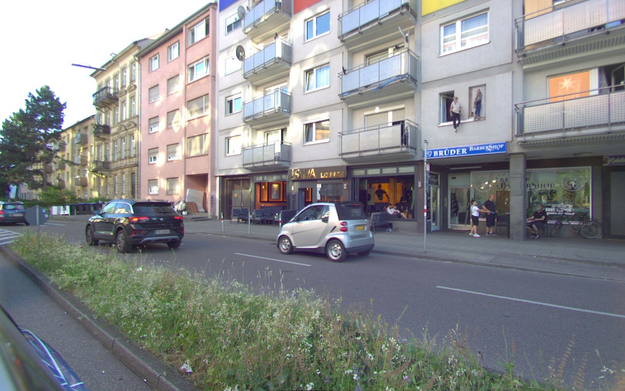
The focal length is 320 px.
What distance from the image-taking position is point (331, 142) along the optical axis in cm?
1681

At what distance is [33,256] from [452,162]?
15.1 meters

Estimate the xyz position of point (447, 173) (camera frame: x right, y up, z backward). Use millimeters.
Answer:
(6933, 1016, -16112)

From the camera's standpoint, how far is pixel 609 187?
39.5ft

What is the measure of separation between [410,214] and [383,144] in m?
5.46

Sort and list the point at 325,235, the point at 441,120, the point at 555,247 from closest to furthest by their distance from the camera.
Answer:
the point at 325,235, the point at 555,247, the point at 441,120

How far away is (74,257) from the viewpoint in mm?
6417

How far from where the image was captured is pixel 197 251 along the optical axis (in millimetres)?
10141

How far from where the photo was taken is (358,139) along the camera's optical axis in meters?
14.8

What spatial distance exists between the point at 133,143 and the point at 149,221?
28.2m

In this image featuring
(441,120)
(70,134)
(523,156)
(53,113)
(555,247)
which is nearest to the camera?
(555,247)

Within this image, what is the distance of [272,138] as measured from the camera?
21160 mm

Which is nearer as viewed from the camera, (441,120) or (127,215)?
(127,215)

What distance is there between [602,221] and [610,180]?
1492 millimetres

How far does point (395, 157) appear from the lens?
14531 mm

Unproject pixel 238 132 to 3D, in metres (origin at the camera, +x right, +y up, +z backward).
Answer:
(-4.68, 4.05, -21.94)

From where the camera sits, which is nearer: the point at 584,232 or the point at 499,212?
the point at 584,232

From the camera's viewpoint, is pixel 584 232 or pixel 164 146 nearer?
pixel 584 232

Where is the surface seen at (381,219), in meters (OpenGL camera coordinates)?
(1.96, -0.65, -8.57)

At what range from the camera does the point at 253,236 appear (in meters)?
14.1

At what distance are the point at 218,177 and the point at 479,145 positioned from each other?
17.4m

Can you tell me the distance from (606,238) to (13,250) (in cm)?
1967

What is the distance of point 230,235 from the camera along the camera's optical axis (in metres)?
14.8
